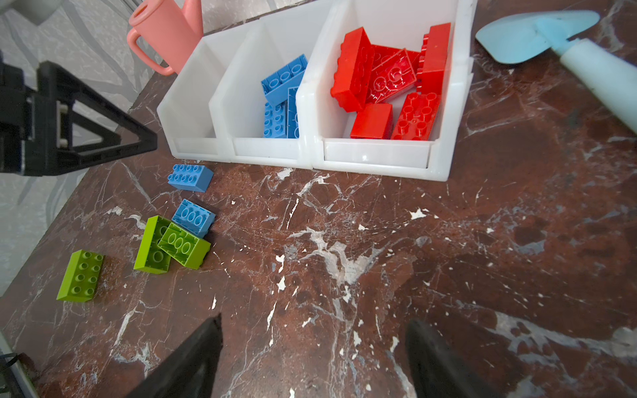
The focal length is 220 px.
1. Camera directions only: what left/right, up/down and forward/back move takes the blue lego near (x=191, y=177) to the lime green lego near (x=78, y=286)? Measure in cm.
left 15.4 cm, down 14.3 cm and back 0.7 cm
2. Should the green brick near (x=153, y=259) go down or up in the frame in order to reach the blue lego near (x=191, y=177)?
up
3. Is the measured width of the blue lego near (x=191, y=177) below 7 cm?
yes
